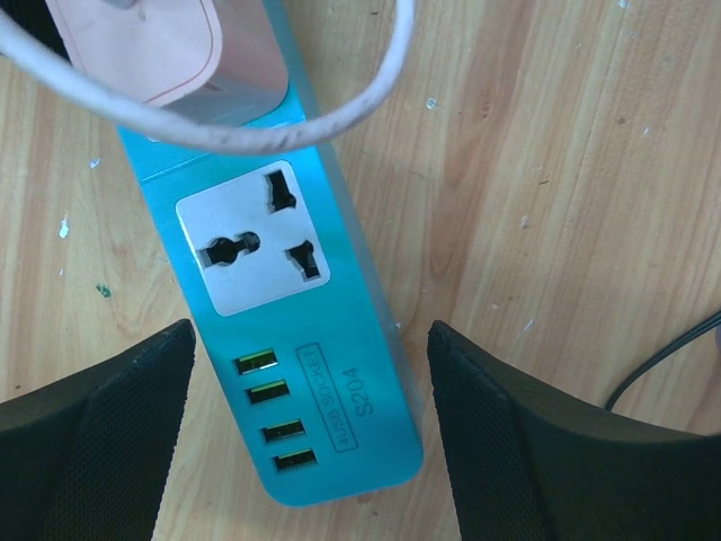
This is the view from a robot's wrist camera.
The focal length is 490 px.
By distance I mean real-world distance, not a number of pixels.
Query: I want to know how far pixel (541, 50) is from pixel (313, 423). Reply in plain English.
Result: approx 12.3 centimeters
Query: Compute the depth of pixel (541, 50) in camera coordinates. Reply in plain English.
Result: Roughly 14.0 centimeters.
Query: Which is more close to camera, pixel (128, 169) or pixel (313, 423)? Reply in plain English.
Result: Pixel (313, 423) is nearer.
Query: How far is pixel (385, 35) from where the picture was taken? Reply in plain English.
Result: It's 14.2 centimeters away.
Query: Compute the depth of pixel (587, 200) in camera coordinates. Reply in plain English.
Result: 14.7 centimeters.
